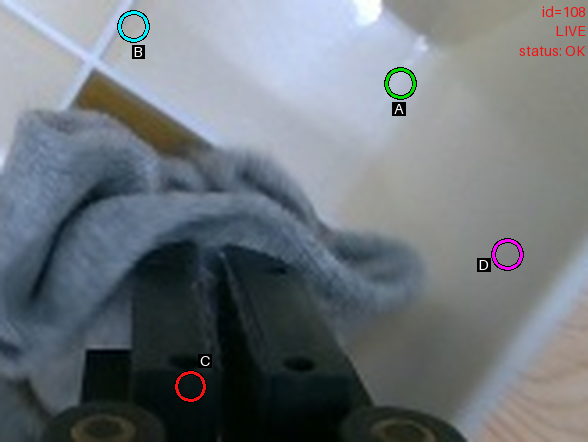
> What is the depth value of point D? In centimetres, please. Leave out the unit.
10.9
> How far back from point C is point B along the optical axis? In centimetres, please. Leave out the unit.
8.0
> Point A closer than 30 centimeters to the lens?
yes
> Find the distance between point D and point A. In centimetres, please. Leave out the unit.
6.8
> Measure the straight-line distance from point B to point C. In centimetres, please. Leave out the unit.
9.9
